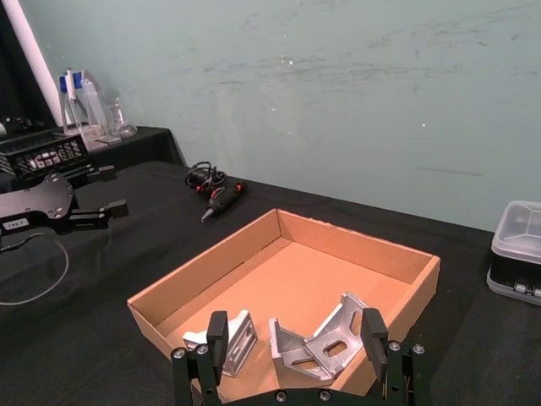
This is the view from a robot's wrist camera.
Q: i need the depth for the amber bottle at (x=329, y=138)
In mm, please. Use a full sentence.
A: I can't tell, because I don't see any amber bottle.
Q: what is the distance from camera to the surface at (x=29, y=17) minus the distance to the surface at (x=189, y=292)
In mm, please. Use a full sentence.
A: The additional distance from the camera to the surface at (x=29, y=17), beyond the surface at (x=189, y=292), is 1673 mm.
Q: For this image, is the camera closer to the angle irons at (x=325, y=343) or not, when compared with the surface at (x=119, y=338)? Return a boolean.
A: True
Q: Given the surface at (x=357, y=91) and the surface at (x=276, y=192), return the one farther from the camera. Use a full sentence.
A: When the surface at (x=357, y=91) and the surface at (x=276, y=192) are compared by camera distance, the farther is the surface at (x=357, y=91).
